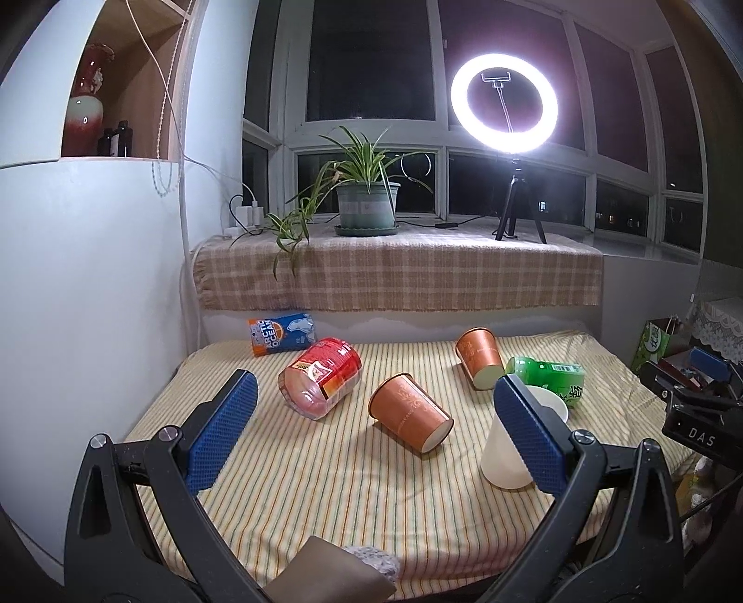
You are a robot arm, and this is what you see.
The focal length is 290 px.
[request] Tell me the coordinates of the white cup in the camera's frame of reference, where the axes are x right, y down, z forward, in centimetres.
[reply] (12.1, 14.9, 20.8)
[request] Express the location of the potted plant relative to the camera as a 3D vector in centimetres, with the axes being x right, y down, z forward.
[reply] (-1.1, -18.3, 57.1)
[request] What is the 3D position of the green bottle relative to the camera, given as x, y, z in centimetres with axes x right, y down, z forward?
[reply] (24.2, 11.1, 31.8)
